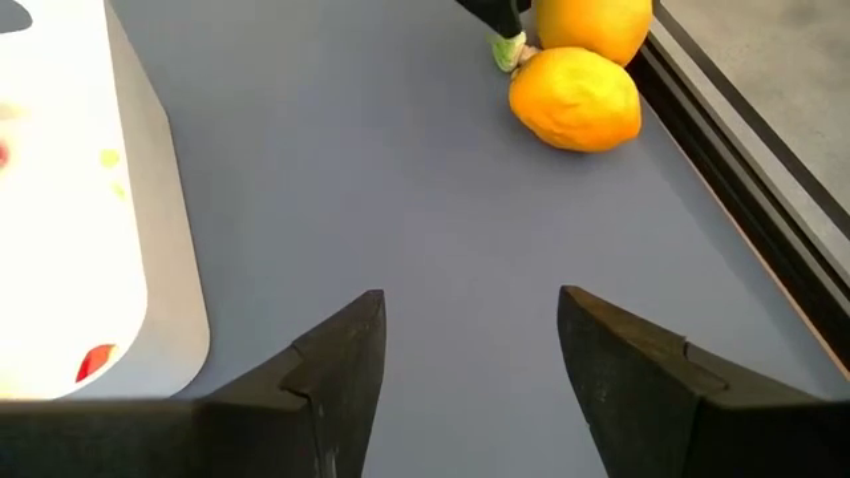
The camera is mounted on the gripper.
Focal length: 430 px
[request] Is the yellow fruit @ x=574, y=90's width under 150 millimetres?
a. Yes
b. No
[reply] a
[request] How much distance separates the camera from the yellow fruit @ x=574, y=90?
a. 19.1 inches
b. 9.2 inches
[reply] b
